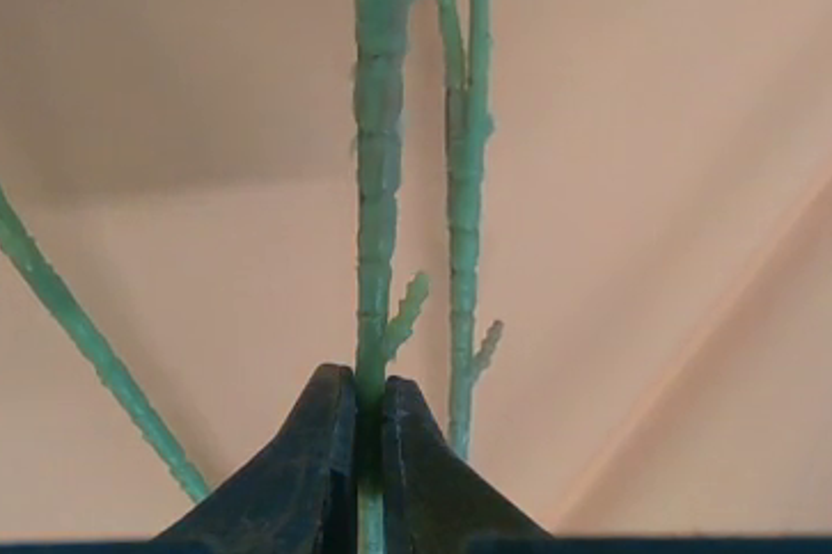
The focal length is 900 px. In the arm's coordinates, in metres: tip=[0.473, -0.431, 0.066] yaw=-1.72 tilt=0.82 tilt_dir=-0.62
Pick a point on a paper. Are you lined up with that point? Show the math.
Paper: at (736, 184)
Going straight down, the gripper lands at: (278, 336)
Offset right in the picture ≈ 0.124 m
Offset up in the picture ≈ 0.029 m
Picture right, in the arm's axes = (cos(yaw), sin(yaw)) = (cos(-1.72), sin(-1.72)) = (-0.149, -0.989)
Picture up, in the arm's axes = (-sin(yaw), cos(yaw)) = (0.989, -0.149)
Move = offset right × picture right + offset up × picture up = 0.124 × (-0.149, -0.989) + 0.029 × (0.989, -0.149) = (0.010, -0.127) m
New position = tip + move = (0.473, -0.431) + (0.010, -0.127) = (0.483, -0.558) m
Distance to move = √(0.010² + (-0.127)²) = 0.127 m
Lined up (within 0.02 m)? 0.127 ≥ 0.02, so no
